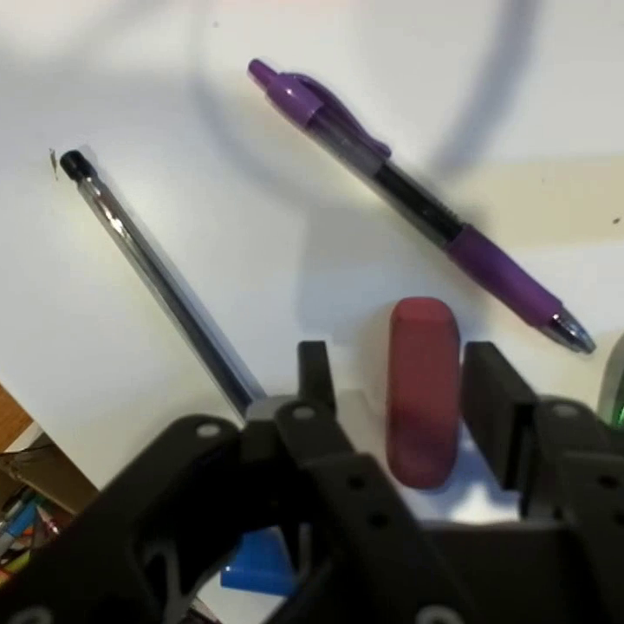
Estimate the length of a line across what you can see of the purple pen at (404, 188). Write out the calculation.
Physical size ≈ 14.4 cm
Edges: (255, 59), (592, 350)
Size in the image = √((592 − 255)² + (350 − 59)²) = 445 px
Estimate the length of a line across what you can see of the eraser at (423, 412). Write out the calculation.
Physical size ≈ 5.8 cm
Edges: (423, 297), (423, 489)
Size in the image = 489 − 297 = 192 px
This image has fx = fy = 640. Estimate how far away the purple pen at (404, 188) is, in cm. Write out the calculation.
Distance = focal length × physical size ÷ size in the image = 640 × 14.4 ÷ 445 = 20.7 cm
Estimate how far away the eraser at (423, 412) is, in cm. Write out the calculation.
Distance = focal length × physical size ÷ size in the image = 640 × 5.8 ÷ 192 = 19.3 cm
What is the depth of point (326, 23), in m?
0.218
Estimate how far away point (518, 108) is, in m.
0.212
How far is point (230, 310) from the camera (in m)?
0.210
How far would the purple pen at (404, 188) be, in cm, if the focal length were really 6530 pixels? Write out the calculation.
Distance = focal length × physical size ÷ size in the image = 6530 × 14.4 ÷ 445 = 211.3 cm
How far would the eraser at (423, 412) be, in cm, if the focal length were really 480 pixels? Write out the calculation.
Distance = focal length × physical size ÷ size in the image = 480 × 5.8 ÷ 192 = 14.5 cm
